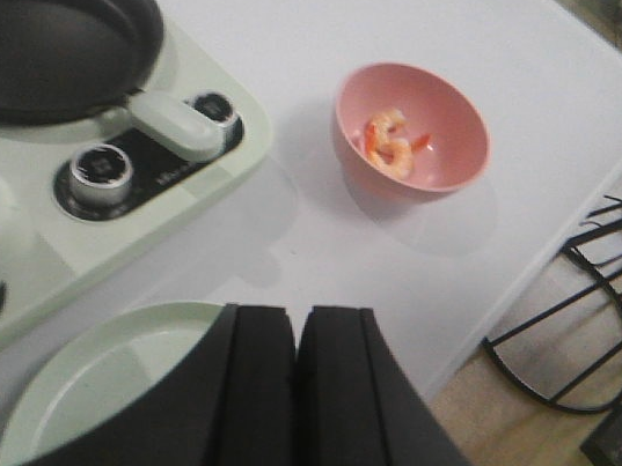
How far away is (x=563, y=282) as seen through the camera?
1558mm

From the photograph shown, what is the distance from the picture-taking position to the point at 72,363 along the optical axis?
326 millimetres

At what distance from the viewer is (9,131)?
0.336m

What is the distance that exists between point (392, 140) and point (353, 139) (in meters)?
0.034

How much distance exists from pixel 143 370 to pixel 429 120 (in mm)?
319

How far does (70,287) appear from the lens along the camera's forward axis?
309 mm

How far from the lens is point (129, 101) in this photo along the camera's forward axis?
0.339m

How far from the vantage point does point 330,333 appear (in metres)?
0.102

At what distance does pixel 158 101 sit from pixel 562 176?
1.347ft

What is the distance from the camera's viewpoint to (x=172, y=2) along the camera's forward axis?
52.7 cm

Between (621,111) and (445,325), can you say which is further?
(621,111)

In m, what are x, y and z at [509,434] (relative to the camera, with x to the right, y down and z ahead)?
(0.439, 0.447, 1.292)

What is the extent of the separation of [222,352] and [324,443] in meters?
0.026

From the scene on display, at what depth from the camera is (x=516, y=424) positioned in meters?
1.309

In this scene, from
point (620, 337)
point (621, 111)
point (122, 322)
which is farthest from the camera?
point (620, 337)

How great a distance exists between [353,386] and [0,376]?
303 mm

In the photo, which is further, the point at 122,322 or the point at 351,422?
the point at 122,322

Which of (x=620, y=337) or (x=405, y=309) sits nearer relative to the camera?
(x=405, y=309)

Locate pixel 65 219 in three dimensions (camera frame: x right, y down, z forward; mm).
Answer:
(-138, -8, 319)

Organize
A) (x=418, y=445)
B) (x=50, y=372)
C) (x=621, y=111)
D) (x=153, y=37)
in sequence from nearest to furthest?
(x=418, y=445), (x=50, y=372), (x=153, y=37), (x=621, y=111)

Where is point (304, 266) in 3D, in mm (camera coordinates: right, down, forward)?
(-5, 25, 425)

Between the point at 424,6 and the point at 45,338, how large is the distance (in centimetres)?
53.0

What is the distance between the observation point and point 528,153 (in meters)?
0.571
